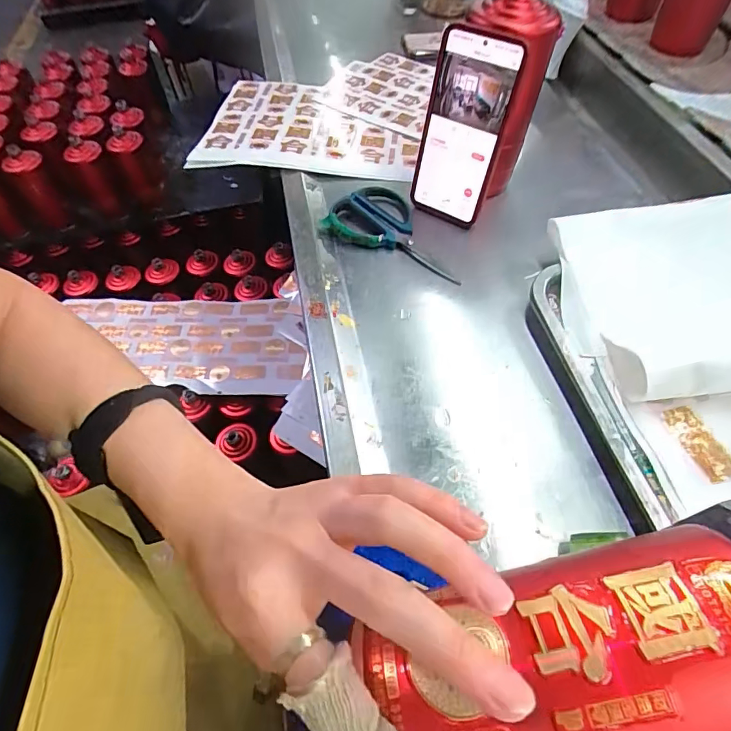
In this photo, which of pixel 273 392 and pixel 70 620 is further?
pixel 273 392

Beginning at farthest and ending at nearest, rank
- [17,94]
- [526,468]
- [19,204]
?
1. [17,94]
2. [19,204]
3. [526,468]

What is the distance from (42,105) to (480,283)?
1232 mm

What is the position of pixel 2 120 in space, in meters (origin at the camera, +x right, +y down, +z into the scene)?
(-0.879, -0.595, 1.106)

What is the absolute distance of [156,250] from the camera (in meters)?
1.180

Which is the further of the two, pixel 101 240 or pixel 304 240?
pixel 101 240

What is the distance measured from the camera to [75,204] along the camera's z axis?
3.658 ft

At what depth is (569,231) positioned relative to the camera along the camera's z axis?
0.451 m

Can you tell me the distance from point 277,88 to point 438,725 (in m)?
0.750

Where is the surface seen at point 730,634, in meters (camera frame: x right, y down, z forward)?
(0.128, 0.094, 0.159)

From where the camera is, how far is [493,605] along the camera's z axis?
0.156 metres

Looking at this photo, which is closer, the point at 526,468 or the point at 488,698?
the point at 488,698

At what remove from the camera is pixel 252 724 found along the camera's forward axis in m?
0.361

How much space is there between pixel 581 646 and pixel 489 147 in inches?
16.46

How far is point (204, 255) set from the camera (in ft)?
3.585

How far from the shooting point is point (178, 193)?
1173 mm

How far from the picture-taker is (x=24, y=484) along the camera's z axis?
199 millimetres

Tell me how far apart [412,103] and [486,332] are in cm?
44.1

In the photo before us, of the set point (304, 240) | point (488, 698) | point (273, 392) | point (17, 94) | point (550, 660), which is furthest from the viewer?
point (17, 94)

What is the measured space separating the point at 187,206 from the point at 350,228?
0.840 meters

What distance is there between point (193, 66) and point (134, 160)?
0.586m

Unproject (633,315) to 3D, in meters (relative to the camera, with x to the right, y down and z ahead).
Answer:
(0.284, -0.053, 0.483)

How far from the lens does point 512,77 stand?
1.356 feet
